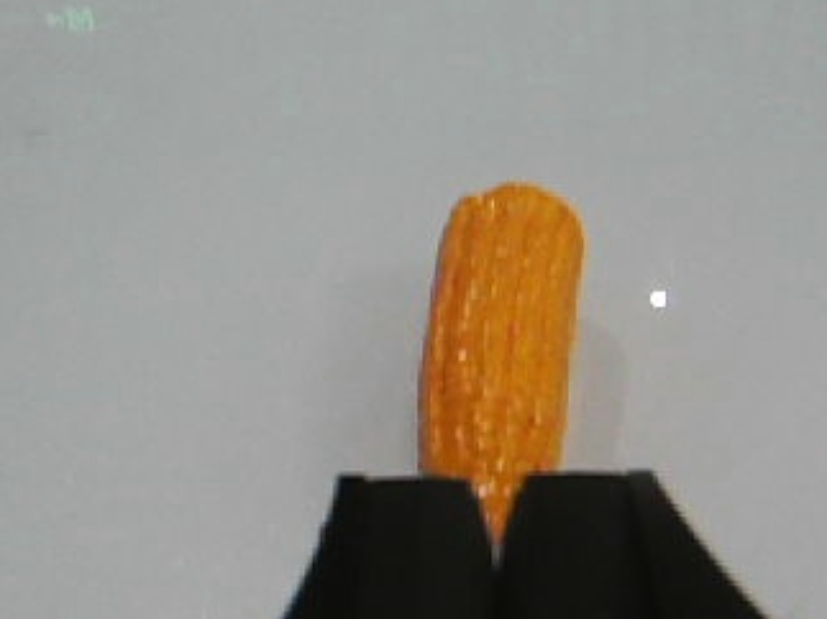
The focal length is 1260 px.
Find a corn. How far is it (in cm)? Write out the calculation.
Position in the image: (513, 244)
Edge pixels: (426, 352), (566, 367)
Size in the image = √((566 − 426)² + (367 − 352)²) = 141 px
Physical size ≈ 3.9 cm
Depth = focal length × physical size ÷ size in the image = 1260 × 3.9 ÷ 141 = 34.9 cm
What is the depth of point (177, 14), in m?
0.65
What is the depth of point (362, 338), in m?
0.41
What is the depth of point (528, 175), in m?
0.49
